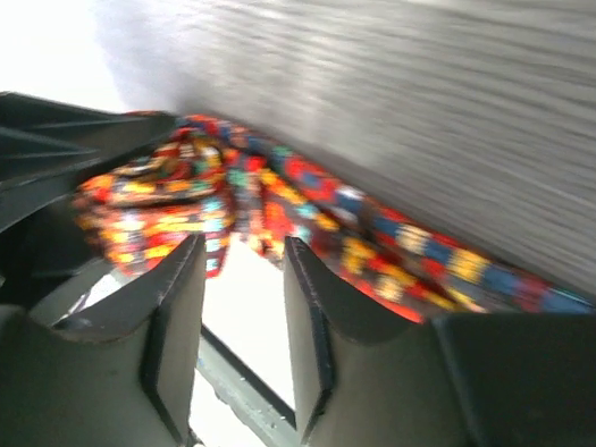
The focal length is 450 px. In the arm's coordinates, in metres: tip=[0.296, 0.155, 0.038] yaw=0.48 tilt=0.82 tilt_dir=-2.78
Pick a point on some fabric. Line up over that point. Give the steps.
Fabric: pixel (221, 179)
Going straight down, the gripper lands at: (284, 213)
Offset right in the image ≈ -0.024 m
Offset up in the image ≈ 0.004 m
Image right, in the arm's axes = (cos(yaw), sin(yaw)) = (cos(0.48), sin(0.48)) = (0.887, 0.462)
Image up, in the arm's axes = (-sin(yaw), cos(yaw)) = (-0.462, 0.887)
Move = offset right · image right + offset up · image up = -0.024 · (0.887, 0.462) + 0.004 · (-0.462, 0.887) = (-0.023, -0.008) m
Goal = tip + move = (0.296, 0.155) + (-0.023, -0.008) = (0.273, 0.147) m
Distance to move = √((-0.023)² + (-0.008)²) = 0.024 m
Already lined up (within 0.02 m)? 0.024 ≥ 0.02, so no
